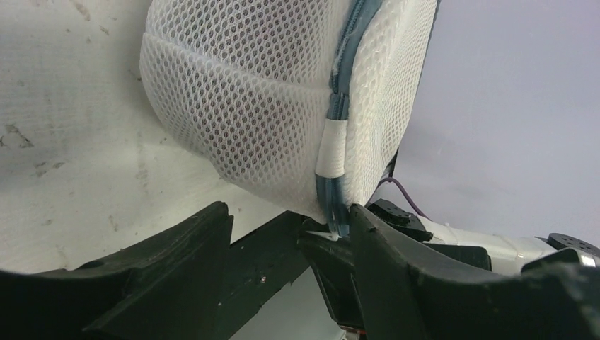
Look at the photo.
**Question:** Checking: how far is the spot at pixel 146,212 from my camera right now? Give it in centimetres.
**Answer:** 23.1

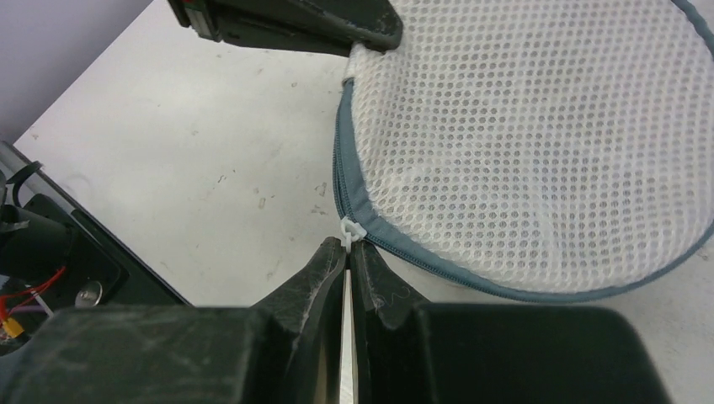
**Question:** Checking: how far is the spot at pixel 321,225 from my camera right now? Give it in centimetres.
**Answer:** 31.8

